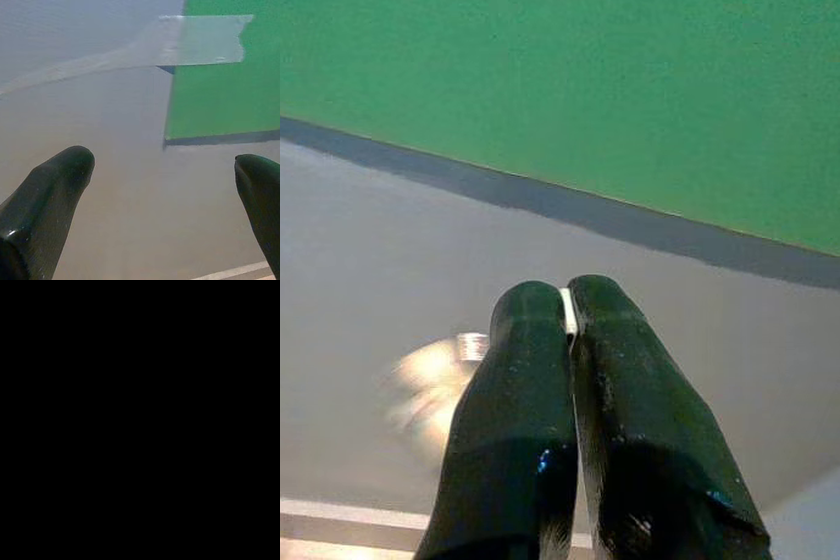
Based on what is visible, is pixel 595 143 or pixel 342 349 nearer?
pixel 595 143

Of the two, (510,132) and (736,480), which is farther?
(510,132)

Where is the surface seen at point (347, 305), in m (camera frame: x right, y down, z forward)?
(-0.148, 0.018, 0.334)

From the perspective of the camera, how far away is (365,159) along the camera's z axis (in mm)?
252

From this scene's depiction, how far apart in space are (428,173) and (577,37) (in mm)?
103

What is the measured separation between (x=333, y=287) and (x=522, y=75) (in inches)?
7.69

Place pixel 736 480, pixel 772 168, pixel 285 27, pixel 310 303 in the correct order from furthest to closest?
pixel 310 303 → pixel 772 168 → pixel 285 27 → pixel 736 480

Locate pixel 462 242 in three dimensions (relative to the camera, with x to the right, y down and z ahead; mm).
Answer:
(-59, -22, 292)

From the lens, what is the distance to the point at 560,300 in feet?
0.300

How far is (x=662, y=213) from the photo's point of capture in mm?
278

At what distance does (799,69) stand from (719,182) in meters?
0.062

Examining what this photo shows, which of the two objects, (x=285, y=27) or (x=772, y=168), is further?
(x=772, y=168)

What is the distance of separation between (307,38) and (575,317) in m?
0.201

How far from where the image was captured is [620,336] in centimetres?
7.5

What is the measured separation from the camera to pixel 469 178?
0.858ft

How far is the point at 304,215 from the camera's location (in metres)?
0.278

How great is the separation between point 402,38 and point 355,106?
0.042 meters

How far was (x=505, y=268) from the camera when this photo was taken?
30.6 centimetres

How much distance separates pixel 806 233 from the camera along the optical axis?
286 millimetres

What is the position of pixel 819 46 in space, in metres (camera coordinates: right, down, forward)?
(0.109, -0.099, 0.214)

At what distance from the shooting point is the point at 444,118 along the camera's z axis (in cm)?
23.5

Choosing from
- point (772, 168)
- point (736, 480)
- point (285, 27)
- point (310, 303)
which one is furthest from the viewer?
point (310, 303)

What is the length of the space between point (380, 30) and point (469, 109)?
50 mm
